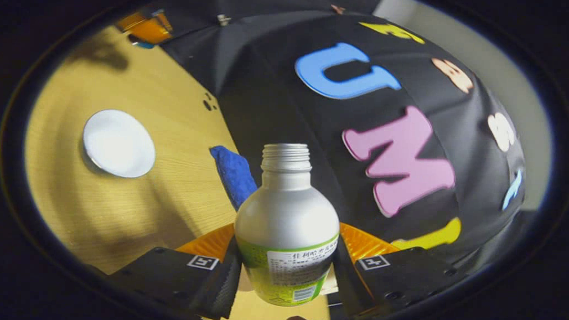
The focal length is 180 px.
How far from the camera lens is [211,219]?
0.248 m

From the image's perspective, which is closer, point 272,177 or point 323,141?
point 272,177

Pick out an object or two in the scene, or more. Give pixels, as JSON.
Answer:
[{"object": "teacup", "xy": [119, 143]}, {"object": "water bottle", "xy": [286, 231]}]

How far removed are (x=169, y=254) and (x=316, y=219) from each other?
0.292ft

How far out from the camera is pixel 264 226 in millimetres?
85

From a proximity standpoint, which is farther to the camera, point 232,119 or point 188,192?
point 232,119

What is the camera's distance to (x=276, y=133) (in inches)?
21.16

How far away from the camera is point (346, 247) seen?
3.71 inches

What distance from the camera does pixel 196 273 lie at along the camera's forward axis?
2.41 inches

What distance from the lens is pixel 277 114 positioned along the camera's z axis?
0.537 m

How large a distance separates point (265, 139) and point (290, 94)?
0.598ft

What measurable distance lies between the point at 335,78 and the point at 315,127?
191mm

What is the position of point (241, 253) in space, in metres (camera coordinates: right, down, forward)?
(-0.028, 0.069, 0.099)

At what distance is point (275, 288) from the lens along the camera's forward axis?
0.092m

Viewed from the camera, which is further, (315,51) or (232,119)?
(232,119)

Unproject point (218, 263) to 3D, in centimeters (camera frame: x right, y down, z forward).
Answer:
(-3.6, 6.4, 7.5)

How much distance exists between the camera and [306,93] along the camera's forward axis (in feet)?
1.668
